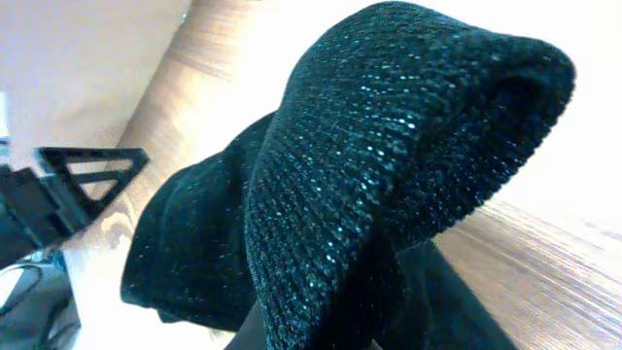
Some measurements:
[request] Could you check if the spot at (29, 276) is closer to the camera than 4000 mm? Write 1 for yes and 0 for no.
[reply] 1
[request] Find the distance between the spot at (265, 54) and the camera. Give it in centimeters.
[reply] That's 47.2 cm.
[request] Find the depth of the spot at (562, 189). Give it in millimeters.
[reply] The camera is 226 mm from the spot at (562, 189).
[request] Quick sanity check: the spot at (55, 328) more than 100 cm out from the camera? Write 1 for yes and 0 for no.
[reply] 1
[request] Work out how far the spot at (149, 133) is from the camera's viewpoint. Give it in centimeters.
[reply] 62.3 cm.
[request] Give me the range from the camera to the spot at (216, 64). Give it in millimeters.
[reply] It's about 545 mm away.
